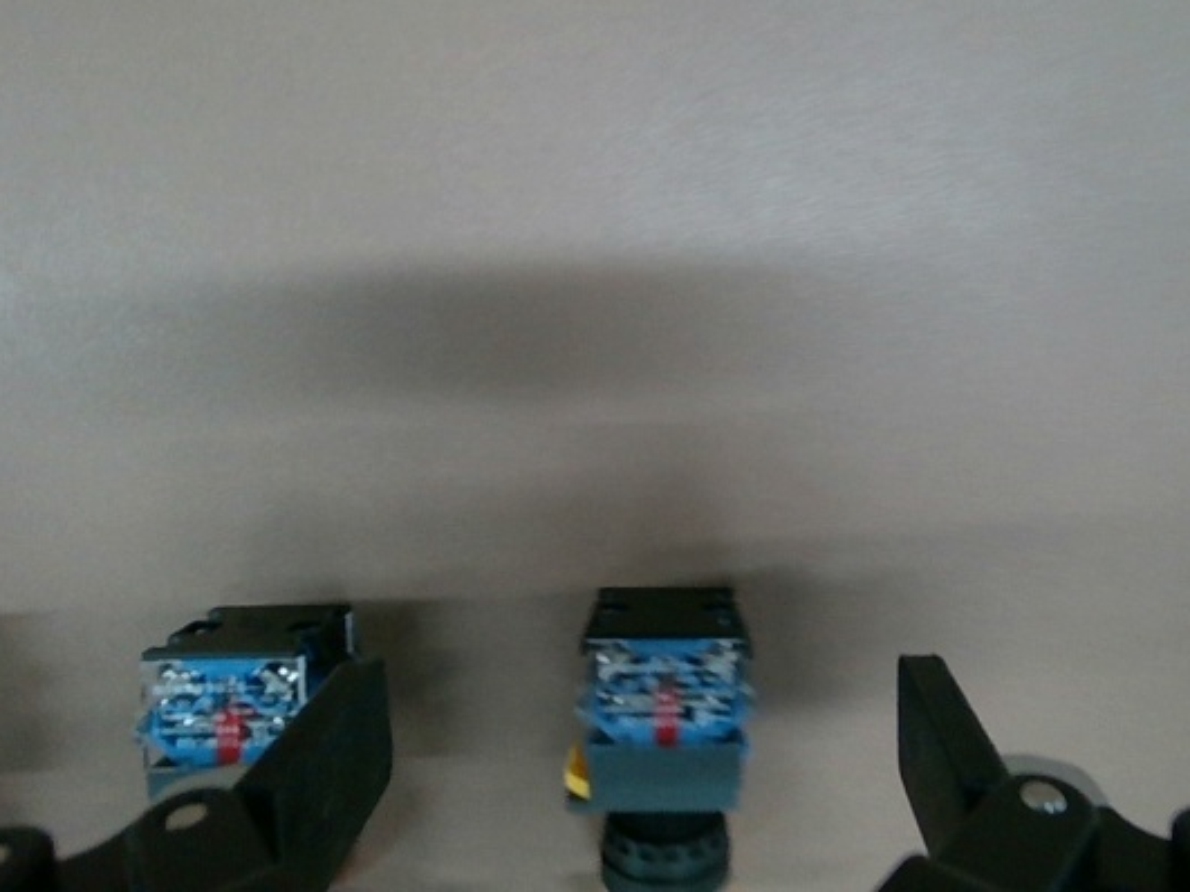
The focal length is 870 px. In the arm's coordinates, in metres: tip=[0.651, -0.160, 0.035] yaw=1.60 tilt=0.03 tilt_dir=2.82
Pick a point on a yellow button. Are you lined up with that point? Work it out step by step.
Yellow button: at (577, 774)
Where the gripper would land: (647, 631)
Offset right in the picture ~ -0.016 m
Offset up in the picture ~ -0.033 m
Picture right, in the arm's axes = (cos(yaw), sin(yaw)) = (cos(1.60), sin(1.60)) = (-0.029, 1.000)
Picture up, in the arm's axes = (-sin(yaw), cos(yaw)) = (-1.000, -0.029)
Move = offset right * picture right + offset up * picture up = -0.016 * (-0.029, 1.000) + (-0.033) * (-1.000, -0.029) = (0.033, -0.015) m
Goal = tip + move = (0.651, -0.160) + (0.033, -0.015) = (0.684, -0.175) m
Length of the move = sqrt(0.033**2 + (-0.015)**2) = 0.036 m
Lined up (within 0.02 m)? 0.036 >= 0.02, so no
